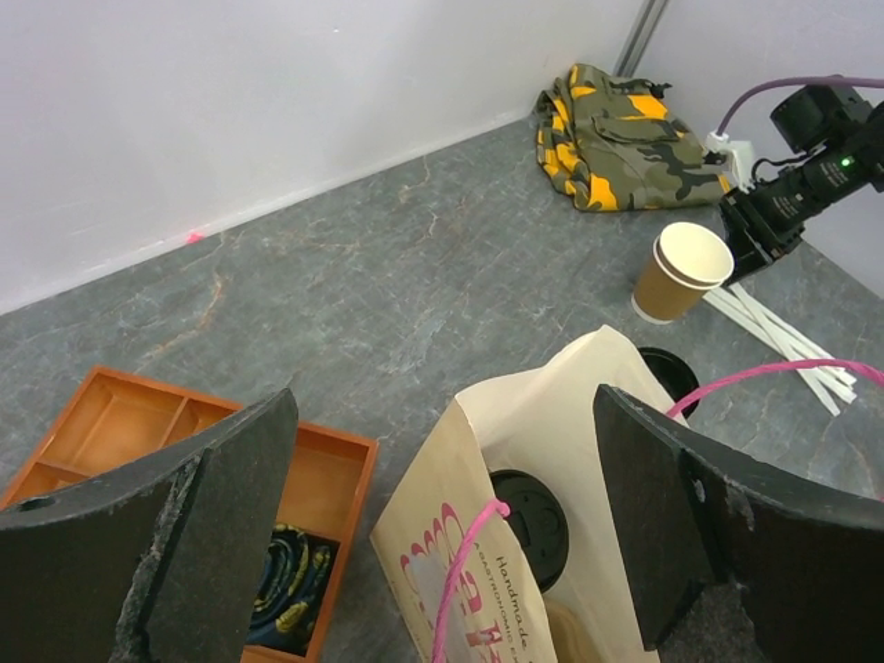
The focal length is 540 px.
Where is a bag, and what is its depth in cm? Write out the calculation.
Location: (615, 151)
Endpoints: (537, 139), (694, 134)
Apparent size = √((694 − 537)² + (139 − 134)²) = 157 px
Physical size ≈ 25.5 cm
Distance = focal length × physical size ÷ apparent size = 540 × 25.5 ÷ 157 = 87.7 cm
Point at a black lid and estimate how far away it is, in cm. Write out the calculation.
Location: (539, 524)
Endpoints: (513, 470), (561, 571)
Apparent size = √((561 − 513)² + (571 − 470)²) = 112 px
Physical size ≈ 7.6 cm
Distance = focal length × physical size ÷ apparent size = 540 × 7.6 ÷ 112 = 36.6 cm
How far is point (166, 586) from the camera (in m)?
0.081
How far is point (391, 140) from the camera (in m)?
0.740
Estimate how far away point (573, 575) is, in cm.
41.9
